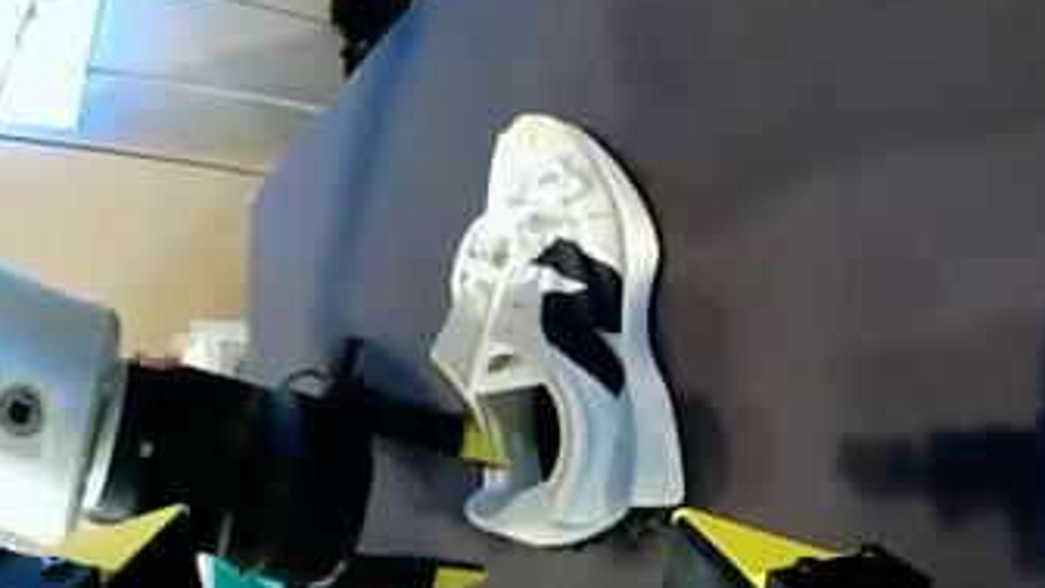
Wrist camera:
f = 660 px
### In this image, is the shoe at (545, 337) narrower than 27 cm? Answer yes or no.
yes

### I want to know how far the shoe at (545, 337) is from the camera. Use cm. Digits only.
35.8

